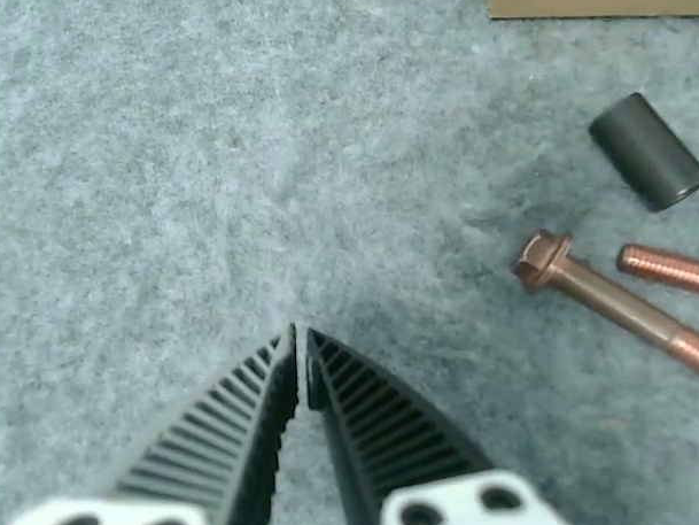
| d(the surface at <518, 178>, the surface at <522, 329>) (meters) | 0.046 |
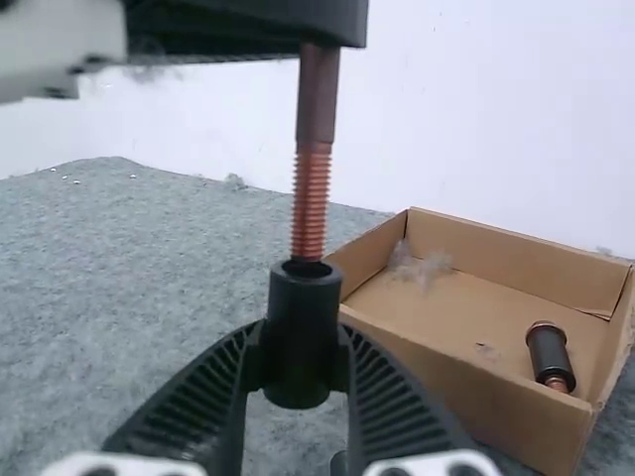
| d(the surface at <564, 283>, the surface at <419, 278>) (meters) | 0.096 |
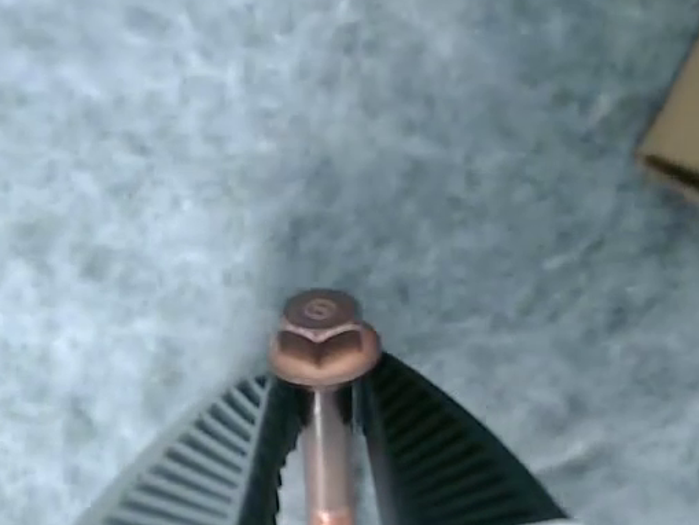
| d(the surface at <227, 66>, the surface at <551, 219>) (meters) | 0.066 |
